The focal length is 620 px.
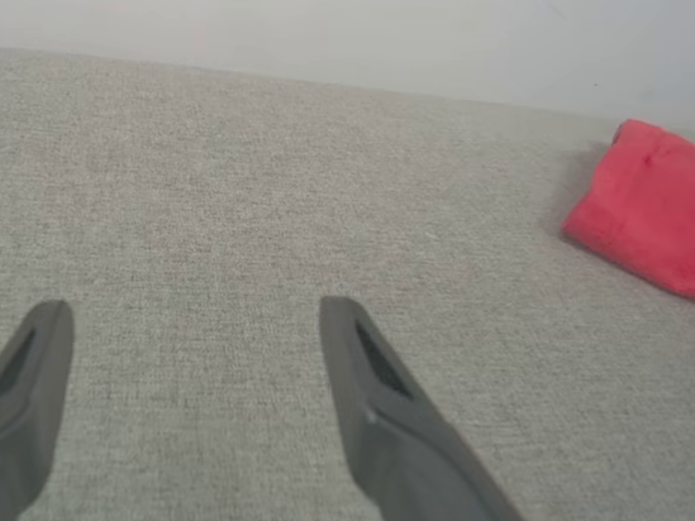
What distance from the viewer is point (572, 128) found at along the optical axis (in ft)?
1.342

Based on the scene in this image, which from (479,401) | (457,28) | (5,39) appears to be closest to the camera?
(479,401)

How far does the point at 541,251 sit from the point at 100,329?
181 mm

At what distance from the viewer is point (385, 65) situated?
61.1cm

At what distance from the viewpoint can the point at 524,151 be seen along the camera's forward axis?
0.356m

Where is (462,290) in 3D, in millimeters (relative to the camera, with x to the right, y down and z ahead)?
(40, 11, 240)

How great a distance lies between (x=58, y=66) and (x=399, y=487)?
1.004ft

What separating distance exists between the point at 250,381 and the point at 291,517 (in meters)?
0.041

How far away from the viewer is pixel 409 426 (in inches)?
3.20

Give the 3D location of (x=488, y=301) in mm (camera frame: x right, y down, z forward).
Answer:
(49, 15, 240)

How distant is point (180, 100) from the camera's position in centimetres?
30.7

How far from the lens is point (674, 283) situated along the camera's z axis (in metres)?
0.274

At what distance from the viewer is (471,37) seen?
2.028 feet

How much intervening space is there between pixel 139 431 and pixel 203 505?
0.026m

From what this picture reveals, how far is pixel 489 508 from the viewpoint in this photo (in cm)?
7.1

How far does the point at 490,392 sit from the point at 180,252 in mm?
111

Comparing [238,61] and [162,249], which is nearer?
[162,249]

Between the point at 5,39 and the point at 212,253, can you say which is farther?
the point at 5,39

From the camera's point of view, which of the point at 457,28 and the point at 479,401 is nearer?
the point at 479,401

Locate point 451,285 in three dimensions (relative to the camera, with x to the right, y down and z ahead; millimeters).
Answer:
(36, 9, 241)

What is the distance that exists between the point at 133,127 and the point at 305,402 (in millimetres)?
161

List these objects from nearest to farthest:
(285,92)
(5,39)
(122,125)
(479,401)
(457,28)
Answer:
(479,401)
(122,125)
(285,92)
(5,39)
(457,28)

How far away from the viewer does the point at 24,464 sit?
7.2 cm
